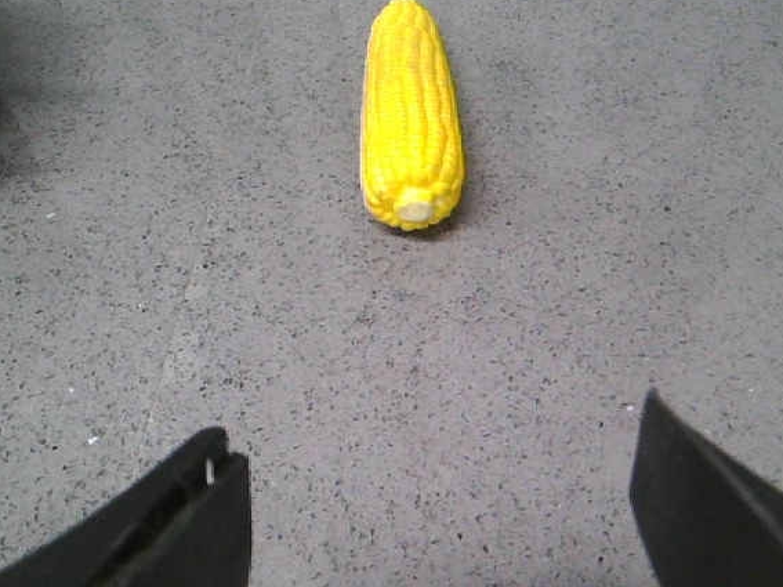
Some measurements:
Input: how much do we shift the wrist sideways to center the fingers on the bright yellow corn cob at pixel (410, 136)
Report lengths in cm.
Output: 1.1 centimeters left.
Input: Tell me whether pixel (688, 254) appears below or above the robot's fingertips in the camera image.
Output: Above.
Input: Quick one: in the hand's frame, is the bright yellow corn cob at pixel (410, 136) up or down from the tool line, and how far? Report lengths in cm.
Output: 2.4 centimeters up.
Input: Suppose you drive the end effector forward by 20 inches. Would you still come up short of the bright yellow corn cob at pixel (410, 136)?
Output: No.
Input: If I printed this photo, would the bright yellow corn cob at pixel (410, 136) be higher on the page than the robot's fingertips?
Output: Yes.
